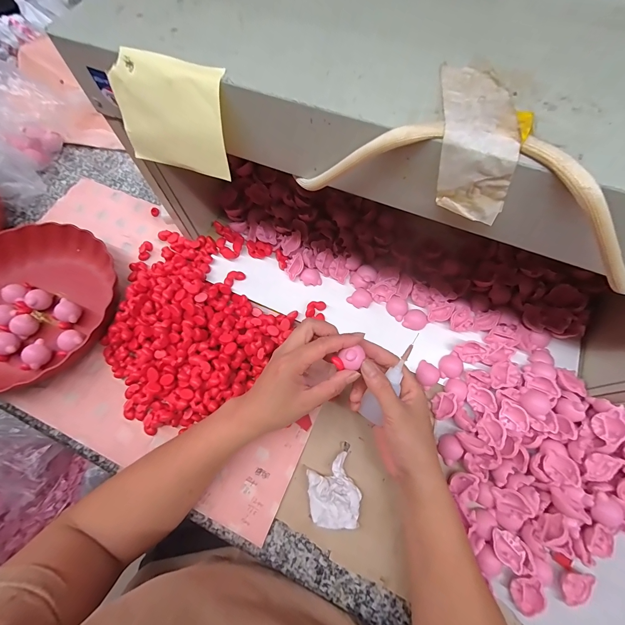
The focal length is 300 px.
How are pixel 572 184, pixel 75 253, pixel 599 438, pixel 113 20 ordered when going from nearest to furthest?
pixel 572 184, pixel 113 20, pixel 599 438, pixel 75 253

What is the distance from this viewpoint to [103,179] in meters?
0.540

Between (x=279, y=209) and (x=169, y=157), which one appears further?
(x=279, y=209)

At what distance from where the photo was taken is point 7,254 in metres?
0.443

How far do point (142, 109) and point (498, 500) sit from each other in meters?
0.497

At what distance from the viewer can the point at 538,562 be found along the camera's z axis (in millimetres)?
300

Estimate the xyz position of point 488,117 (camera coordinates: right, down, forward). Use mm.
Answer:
(101, -112, 172)

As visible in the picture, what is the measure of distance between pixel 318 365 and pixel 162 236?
12.72 inches

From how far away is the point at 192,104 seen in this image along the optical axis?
21.6 cm

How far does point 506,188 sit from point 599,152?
0.152ft

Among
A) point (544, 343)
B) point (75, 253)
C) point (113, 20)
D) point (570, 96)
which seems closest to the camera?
point (570, 96)

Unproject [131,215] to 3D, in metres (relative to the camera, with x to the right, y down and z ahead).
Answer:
(-0.305, -0.163, 0.503)

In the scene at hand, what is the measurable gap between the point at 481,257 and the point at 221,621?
1.576 ft

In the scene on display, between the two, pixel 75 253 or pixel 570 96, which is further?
pixel 75 253

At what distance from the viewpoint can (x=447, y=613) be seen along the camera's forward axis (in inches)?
9.90

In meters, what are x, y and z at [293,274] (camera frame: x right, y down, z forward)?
(-0.027, -0.054, 0.427)

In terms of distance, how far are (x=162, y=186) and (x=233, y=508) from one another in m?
0.385

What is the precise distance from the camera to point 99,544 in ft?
0.901

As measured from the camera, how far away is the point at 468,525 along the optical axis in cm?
31.3

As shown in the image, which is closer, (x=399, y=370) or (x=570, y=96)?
(x=570, y=96)

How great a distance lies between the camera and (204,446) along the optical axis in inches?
11.89

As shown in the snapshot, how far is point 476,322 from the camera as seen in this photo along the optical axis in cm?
39.2

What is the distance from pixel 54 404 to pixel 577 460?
0.627 meters
